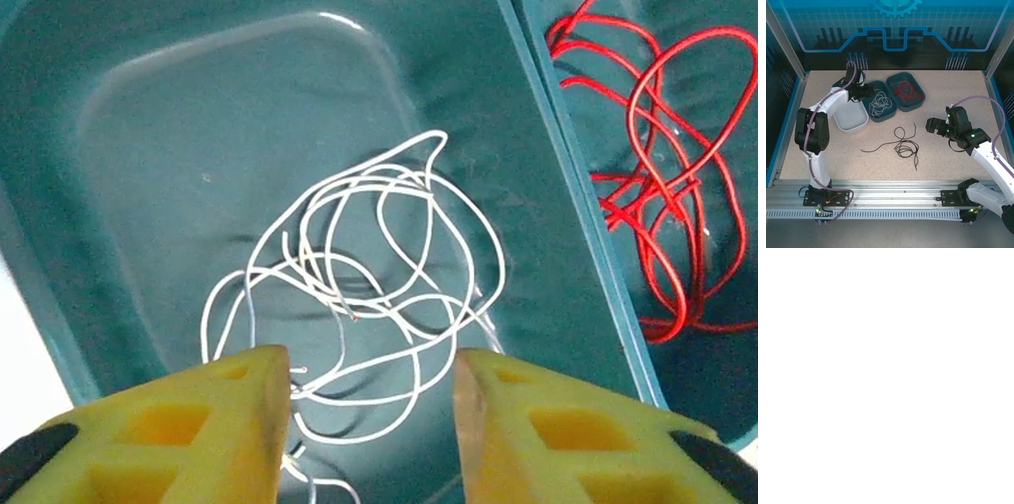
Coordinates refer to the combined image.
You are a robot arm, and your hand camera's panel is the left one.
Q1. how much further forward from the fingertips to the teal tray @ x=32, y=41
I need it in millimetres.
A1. 59

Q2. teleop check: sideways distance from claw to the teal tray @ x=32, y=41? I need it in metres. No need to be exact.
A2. 0.08 left

